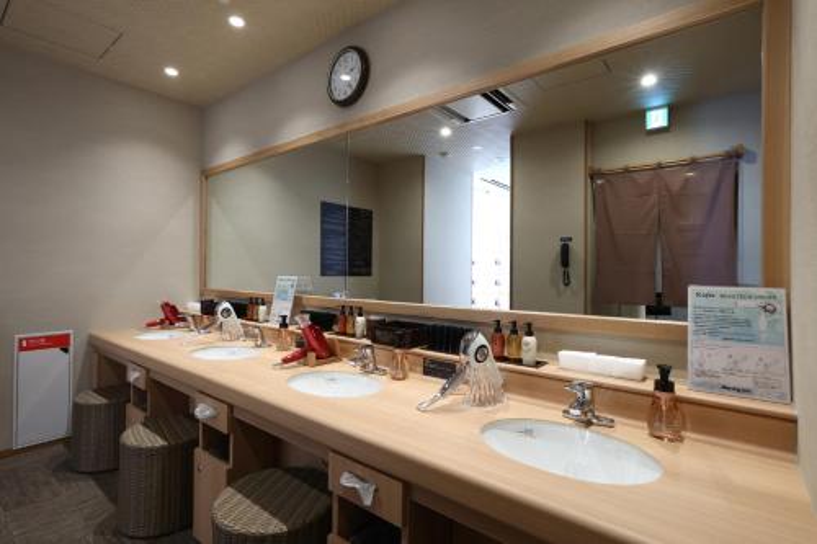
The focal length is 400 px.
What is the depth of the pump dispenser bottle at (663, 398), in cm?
101.6
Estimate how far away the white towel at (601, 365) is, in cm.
120.8
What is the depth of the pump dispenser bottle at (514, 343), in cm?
140.6
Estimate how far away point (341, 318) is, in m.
2.016
